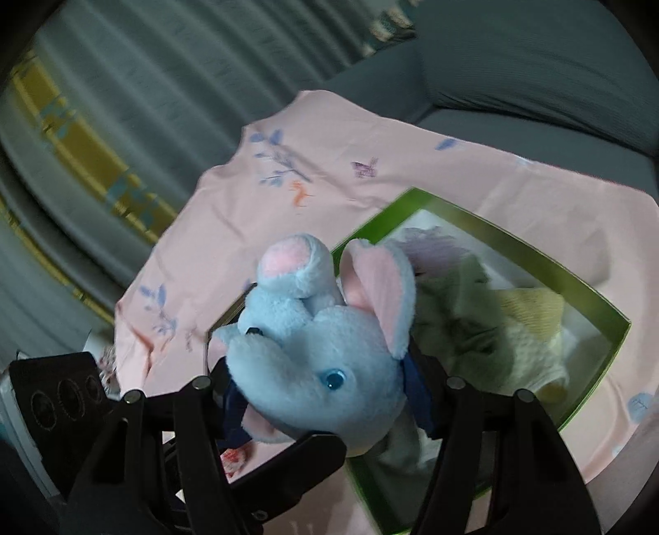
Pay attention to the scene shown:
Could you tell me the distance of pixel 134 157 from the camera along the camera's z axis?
29.04 inches

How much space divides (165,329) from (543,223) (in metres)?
0.922

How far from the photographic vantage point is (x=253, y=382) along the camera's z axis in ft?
0.246

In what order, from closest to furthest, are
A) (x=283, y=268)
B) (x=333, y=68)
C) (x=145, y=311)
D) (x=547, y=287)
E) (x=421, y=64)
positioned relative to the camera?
(x=283, y=268) < (x=547, y=287) < (x=421, y=64) < (x=145, y=311) < (x=333, y=68)

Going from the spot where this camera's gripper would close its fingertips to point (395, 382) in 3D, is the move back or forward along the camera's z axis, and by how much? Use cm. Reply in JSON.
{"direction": "back", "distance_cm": 3.7}

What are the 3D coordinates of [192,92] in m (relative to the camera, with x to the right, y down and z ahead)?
(-0.554, -0.708, 0.714)

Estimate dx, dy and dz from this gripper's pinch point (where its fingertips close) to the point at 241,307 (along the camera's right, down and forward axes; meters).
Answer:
(-0.109, 0.009, 0.162)

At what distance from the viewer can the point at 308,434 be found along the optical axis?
7.2 cm

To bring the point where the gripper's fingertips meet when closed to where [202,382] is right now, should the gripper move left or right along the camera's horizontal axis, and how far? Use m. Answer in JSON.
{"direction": "left", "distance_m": 0.045}

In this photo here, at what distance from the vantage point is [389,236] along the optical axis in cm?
29.5

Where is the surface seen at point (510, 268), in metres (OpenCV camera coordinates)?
(0.163, -0.001, 0.188)

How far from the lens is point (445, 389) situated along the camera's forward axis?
72mm

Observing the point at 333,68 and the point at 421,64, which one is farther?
the point at 333,68

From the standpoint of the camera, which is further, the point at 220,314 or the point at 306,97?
the point at 306,97

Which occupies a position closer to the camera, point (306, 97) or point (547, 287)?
point (547, 287)

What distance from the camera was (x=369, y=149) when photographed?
1.592 feet

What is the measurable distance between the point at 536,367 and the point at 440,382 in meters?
0.086

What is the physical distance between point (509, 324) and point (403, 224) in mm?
184

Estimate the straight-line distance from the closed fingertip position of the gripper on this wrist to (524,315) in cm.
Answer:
13.8

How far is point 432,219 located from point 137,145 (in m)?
1.111

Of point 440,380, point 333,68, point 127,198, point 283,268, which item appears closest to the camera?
point 440,380

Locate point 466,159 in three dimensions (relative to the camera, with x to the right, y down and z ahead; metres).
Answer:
(0.228, -0.186, 0.354)

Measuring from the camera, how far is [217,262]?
0.613 metres

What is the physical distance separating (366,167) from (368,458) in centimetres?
47.7

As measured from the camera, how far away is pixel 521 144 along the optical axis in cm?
31.4

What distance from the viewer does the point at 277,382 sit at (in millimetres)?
76

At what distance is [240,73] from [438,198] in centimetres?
100.8
